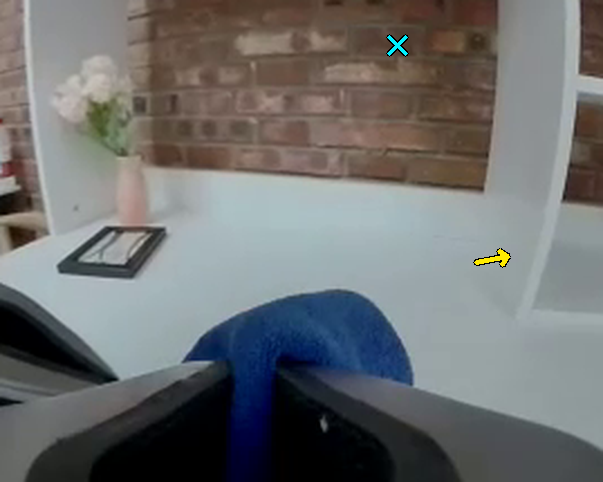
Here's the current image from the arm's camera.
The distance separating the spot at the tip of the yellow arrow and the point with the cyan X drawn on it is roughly 391 millimetres.
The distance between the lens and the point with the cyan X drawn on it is 535 millimetres.
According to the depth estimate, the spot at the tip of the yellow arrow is 404 millimetres from the camera.
